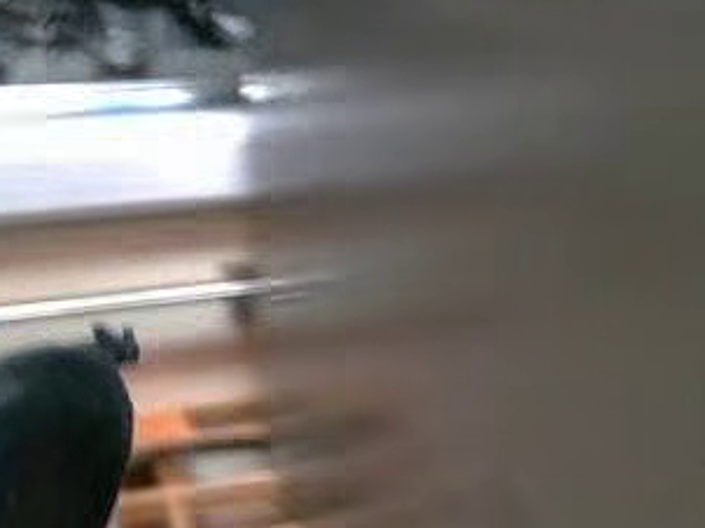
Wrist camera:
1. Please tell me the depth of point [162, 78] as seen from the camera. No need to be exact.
53cm.
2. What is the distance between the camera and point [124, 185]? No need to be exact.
47cm.
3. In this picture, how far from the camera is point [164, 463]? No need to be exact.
51cm.
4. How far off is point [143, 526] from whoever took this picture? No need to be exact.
48cm.
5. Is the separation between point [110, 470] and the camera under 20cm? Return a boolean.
True
